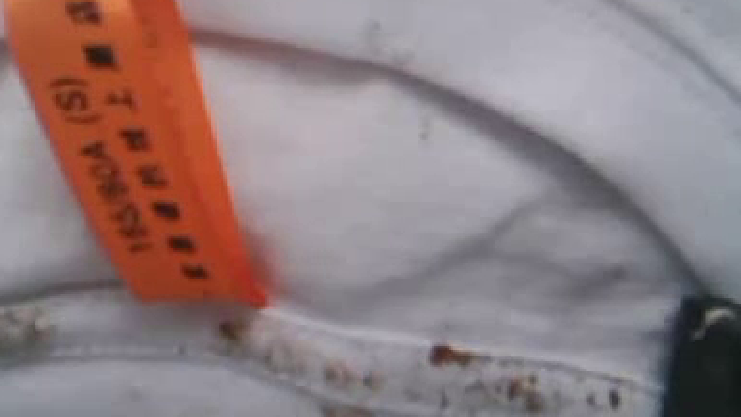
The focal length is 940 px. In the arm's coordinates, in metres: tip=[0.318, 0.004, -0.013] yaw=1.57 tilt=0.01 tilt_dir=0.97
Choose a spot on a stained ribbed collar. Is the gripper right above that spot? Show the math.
Stained ribbed collar: at (315, 369)
Spot straight below the gripper: (304, 354)
Offset right in the picture ≈ 0.001 m
Offset up in the picture ≈ -0.002 m
Picture right, in the arm's axes = (cos(yaw), sin(yaw)) = (cos(1.57), sin(1.57)) = (0.001, 1.000)
Picture up, in the arm's axes = (-sin(yaw), cos(yaw)) = (-1.000, 0.001)
Move = offset right × picture right + offset up × picture up = 0.001 × (0.001, 1.000) + (-0.002) × (-1.000, 0.001) = (0.002, 0.001) m
Target = tip + move = (0.318, 0.004) + (0.002, 0.001) = (0.320, 0.005) m
Length of the move = √(0.002² + 0.001²) = 0.002 m
Lined up (within 0.02 m)? 0.002 < 0.02, so yes
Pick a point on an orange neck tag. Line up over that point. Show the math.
Orange neck tag: at (133, 116)
Spot straight below the gripper: (304, 354)
Offset right in the picture ≈ -0.018 m
Offset up in the picture ≈ 0.037 m
Picture right, in the arm's axes = (cos(yaw), sin(yaw)) = (cos(1.57), sin(1.57)) = (0.001, 1.000)
Picture up, in the arm's axes = (-sin(yaw), cos(yaw)) = (-1.000, 0.001)
Move = offset right × picture right + offset up × picture up = -0.018 × (0.001, 1.000) + 0.037 × (-1.000, 0.001) = (-0.037, -0.018) m
Target = tip + move = (0.318, 0.004) + (-0.037, -0.018) = (0.281, -0.014) m
Length of the move = √((-0.037)² + (-0.018)²) = 0.041 m
Lined up already (within 0.02 m)? 0.041 ≥ 0.02, so no
